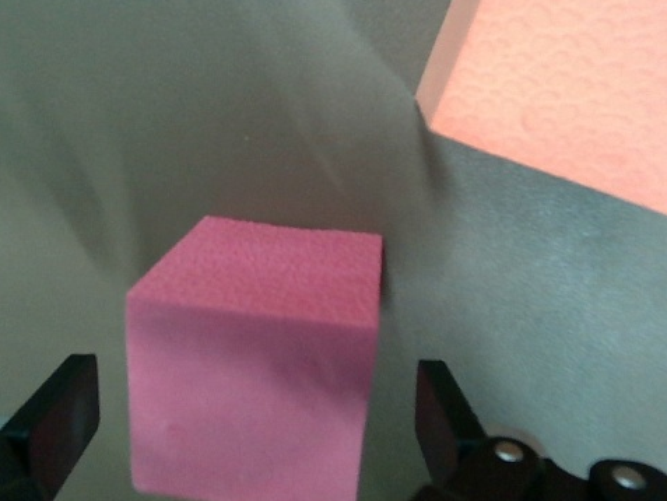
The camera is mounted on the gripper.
[request] How far is the red cube at (255, 379) from where the fingertips are?
[reply] approx. 3.8 centimeters
